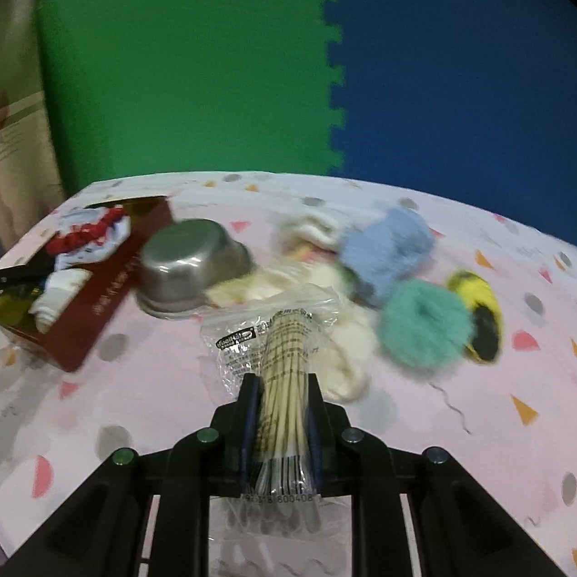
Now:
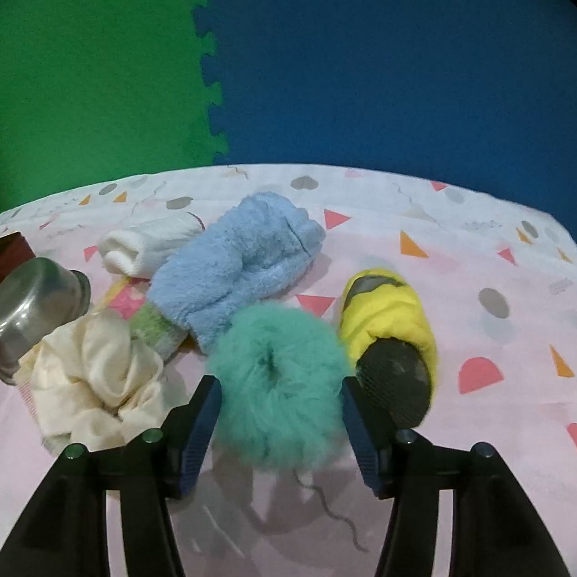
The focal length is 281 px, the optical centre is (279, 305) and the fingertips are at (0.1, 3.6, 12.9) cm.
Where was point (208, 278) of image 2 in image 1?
[384, 256]
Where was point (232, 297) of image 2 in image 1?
[392, 271]
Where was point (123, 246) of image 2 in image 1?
[319, 224]
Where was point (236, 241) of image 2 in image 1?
[393, 237]
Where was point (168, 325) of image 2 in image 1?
[352, 281]
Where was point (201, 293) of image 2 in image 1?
[381, 264]
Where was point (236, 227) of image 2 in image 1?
[394, 227]
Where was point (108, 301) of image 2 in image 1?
[297, 259]
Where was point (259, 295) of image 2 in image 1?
[400, 273]
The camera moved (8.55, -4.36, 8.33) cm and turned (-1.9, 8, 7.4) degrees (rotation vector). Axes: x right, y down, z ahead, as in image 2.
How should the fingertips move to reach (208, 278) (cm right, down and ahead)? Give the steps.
In image 1: (384, 256)
Lens distortion: too large to triangulate
Estimated depth ≈ 14.4 cm
Right of the camera = (x - centre x) * depth / focal length = (208 - 279) * 14.4 / 281 = -3.6 cm
Down from the camera = (y - centre y) * depth / focal length = (278 - 305) * 14.4 / 281 = -1.4 cm
From the fingertips = (right, down, depth) - fingertips = (-3.6, -1.4, 14.4) - (0.1, 3.6, 12.9) = (-3.7, -5.0, 1.5) cm
Between the fingers? no
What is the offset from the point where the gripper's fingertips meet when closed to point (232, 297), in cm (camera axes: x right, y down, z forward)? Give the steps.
In image 1: (392, 271)
Lens distortion: too large to triangulate
Estimated depth ≈ 15.3 cm
Right of the camera = (x - centre x) * depth / focal length = (232 - 279) * 15.3 / 281 = -2.6 cm
Down from the camera = (y - centre y) * depth / focal length = (297 - 305) * 15.3 / 281 = -0.4 cm
From the fingertips = (right, down, depth) - fingertips = (-2.6, -0.4, 15.3) - (0.1, 3.6, 12.9) = (-2.7, -4.0, 2.4) cm
Between the fingers? no
